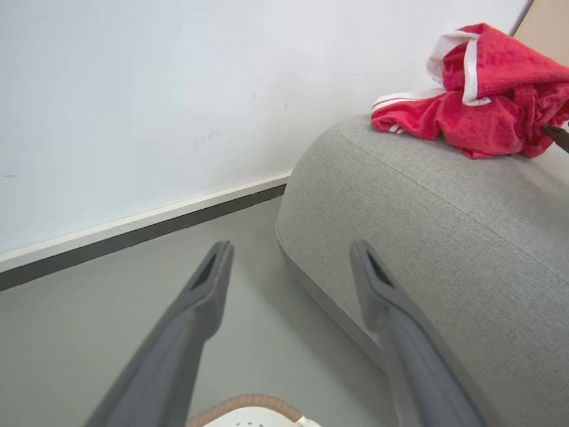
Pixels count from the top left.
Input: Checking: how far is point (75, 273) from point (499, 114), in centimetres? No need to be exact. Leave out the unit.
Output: 68
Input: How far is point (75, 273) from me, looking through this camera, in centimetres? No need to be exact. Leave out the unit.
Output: 49
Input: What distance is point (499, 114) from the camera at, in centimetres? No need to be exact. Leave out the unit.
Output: 34
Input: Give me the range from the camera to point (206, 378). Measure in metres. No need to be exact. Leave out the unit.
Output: 0.41
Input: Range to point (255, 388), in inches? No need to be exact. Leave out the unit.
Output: 16
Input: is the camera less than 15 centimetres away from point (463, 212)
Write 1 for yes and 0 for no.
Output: 0
